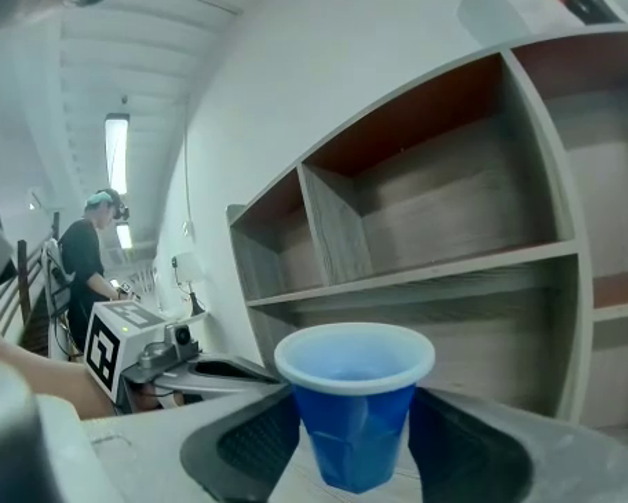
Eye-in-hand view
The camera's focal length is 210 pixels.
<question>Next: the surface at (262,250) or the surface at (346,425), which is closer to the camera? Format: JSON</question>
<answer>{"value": "surface at (346,425)"}</answer>
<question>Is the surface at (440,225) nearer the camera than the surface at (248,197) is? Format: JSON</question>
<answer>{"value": true}</answer>
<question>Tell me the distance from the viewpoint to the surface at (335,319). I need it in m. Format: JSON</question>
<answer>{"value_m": 0.477}</answer>
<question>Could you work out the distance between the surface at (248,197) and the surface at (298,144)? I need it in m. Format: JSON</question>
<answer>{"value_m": 0.305}</answer>
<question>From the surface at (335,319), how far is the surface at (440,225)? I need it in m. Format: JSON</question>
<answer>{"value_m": 0.315}</answer>
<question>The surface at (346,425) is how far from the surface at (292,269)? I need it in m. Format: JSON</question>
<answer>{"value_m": 0.529}</answer>
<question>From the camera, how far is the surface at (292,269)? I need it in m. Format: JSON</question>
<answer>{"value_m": 0.583}</answer>
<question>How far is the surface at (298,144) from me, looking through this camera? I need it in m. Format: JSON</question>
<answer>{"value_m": 0.553}</answer>
